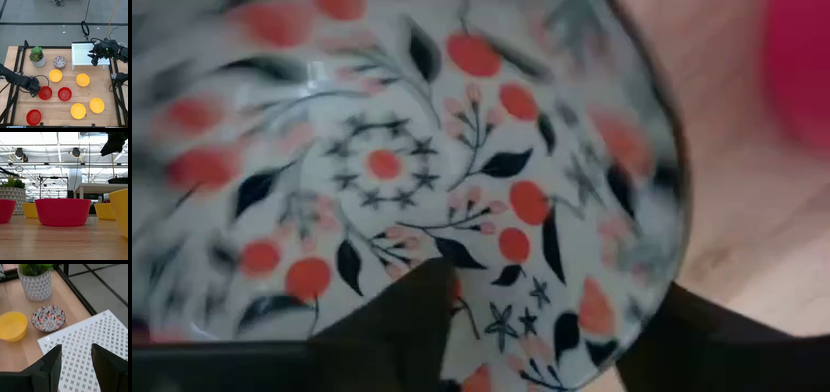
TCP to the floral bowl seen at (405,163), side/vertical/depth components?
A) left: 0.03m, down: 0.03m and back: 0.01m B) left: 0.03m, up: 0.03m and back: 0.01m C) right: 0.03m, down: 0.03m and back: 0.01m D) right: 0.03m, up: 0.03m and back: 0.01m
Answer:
B
